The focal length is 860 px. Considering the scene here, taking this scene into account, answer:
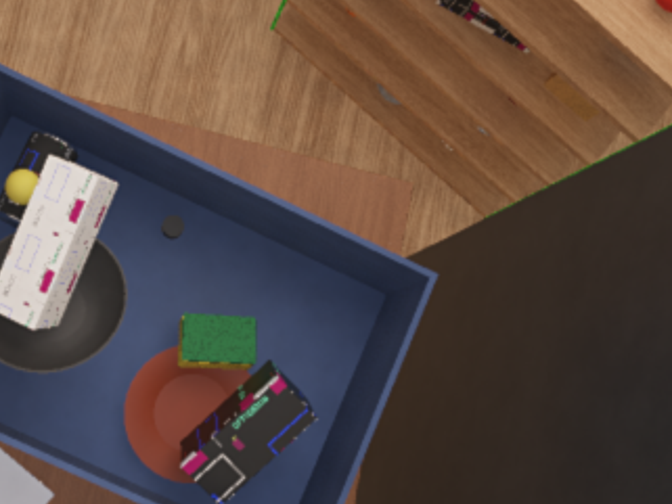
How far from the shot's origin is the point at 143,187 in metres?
1.187

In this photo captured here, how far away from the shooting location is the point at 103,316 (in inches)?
39.82

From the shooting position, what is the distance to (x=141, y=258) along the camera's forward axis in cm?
116.9

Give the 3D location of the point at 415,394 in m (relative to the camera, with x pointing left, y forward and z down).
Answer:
(-0.138, 1.538, 0.250)

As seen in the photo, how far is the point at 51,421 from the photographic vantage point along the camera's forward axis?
1098mm

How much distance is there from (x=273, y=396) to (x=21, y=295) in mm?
319

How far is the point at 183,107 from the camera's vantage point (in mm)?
2049

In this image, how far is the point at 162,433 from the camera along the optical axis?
1.130 m

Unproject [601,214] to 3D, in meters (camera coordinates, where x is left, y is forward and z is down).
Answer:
(-0.315, 1.091, -0.044)

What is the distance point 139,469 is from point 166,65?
3.947 feet

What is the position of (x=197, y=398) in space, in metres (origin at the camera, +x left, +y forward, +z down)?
(0.186, 1.151, 0.199)

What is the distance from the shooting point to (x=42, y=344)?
0.994 meters

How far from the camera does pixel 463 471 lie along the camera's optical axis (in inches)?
50.06

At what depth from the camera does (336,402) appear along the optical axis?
120.5 centimetres
